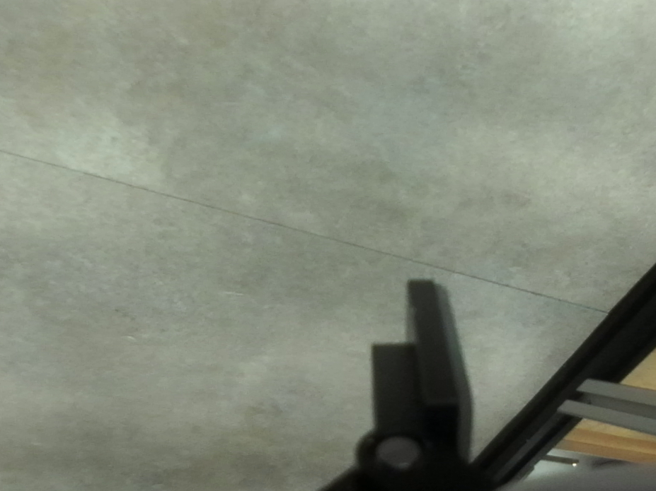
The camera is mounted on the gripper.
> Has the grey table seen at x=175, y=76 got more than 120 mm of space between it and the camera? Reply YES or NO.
YES
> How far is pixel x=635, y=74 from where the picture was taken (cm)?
28.3 cm
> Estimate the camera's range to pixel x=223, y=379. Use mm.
383 mm
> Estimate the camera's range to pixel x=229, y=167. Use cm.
30.0 cm
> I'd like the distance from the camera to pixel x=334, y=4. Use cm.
25.9 cm
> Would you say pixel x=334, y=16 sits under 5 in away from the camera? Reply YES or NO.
NO
